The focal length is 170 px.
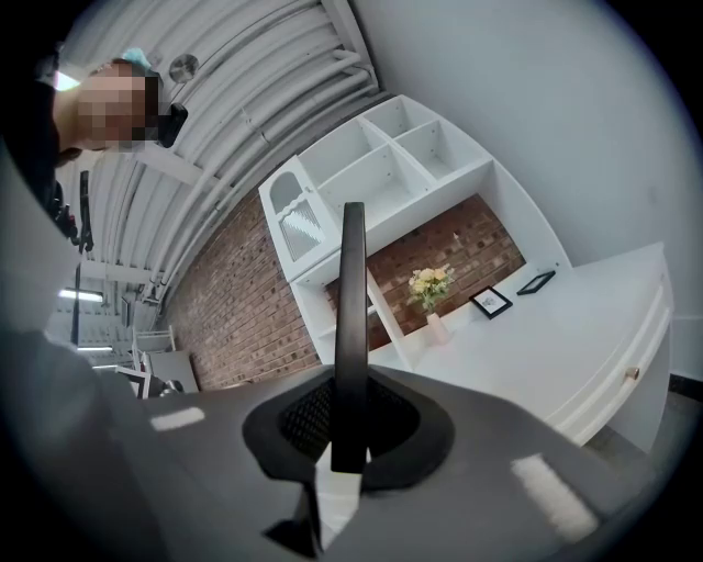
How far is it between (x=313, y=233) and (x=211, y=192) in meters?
1.352

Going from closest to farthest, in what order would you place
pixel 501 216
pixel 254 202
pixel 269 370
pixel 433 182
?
pixel 433 182, pixel 501 216, pixel 269 370, pixel 254 202

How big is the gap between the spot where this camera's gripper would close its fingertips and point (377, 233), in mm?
581

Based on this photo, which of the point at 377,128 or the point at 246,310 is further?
the point at 246,310

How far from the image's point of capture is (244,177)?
117.1 cm

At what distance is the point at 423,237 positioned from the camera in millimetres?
795

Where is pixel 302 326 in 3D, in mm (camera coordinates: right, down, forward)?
(-308, 267, 974)

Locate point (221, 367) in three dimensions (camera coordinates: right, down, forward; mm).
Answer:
(-1244, 798, 1229)

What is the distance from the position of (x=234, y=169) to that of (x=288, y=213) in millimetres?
1002

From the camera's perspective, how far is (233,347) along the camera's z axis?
1179 mm

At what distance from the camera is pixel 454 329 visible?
625mm

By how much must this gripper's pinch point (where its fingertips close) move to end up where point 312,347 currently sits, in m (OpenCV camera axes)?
(-0.234, 0.332, 0.831)

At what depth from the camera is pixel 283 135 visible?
1.049 meters

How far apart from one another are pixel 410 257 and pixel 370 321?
0.382 meters

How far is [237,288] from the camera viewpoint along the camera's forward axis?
1217 mm

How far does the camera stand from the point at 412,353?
643 mm

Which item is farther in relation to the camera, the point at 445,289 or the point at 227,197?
the point at 227,197

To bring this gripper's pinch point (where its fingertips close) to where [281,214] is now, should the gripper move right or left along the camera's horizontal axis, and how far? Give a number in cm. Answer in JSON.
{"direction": "left", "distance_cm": 32.6}

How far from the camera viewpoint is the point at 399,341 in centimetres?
51.2

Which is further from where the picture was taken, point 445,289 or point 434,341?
point 434,341

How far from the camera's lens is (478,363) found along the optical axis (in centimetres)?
31.7

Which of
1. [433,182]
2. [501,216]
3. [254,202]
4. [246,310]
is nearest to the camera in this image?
[433,182]

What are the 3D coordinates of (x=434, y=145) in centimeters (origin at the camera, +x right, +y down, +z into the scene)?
(41.3, -69.9, 65.1)

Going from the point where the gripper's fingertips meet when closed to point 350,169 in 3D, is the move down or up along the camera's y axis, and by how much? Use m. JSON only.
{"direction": "up", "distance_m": 0.550}

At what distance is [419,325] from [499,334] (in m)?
0.404

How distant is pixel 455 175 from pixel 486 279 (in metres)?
0.499

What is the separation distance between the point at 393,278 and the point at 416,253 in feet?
0.570
